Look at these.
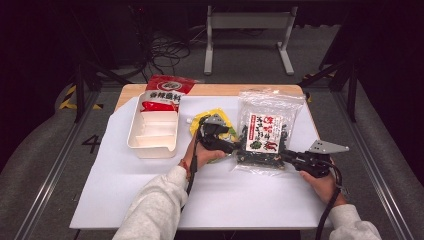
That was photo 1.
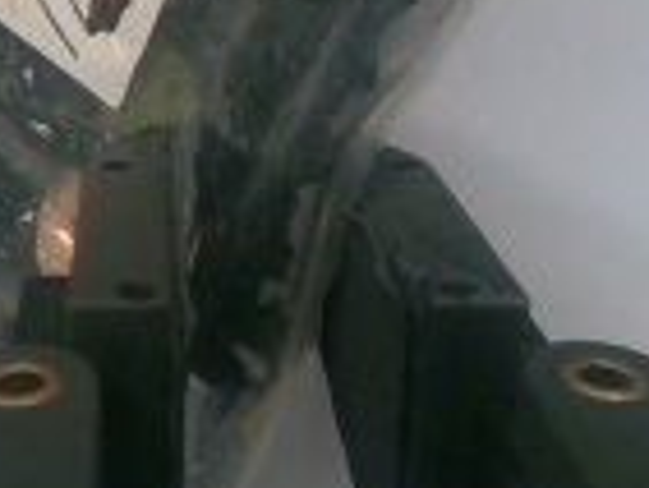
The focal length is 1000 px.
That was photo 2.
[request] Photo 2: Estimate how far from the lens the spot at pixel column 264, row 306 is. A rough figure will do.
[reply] 10 centimeters
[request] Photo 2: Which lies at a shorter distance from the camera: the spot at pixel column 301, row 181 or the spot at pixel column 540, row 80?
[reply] the spot at pixel column 301, row 181
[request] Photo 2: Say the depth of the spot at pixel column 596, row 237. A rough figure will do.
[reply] 17 centimeters
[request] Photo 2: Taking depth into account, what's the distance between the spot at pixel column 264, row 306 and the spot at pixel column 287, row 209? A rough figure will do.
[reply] 1 centimeter
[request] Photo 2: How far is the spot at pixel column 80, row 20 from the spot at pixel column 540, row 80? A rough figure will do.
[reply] 11 centimeters
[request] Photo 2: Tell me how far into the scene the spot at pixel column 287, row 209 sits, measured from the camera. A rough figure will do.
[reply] 9 centimeters
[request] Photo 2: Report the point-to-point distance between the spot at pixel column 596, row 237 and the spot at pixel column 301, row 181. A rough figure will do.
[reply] 9 centimeters
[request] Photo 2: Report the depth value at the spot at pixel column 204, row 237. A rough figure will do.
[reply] 10 centimeters
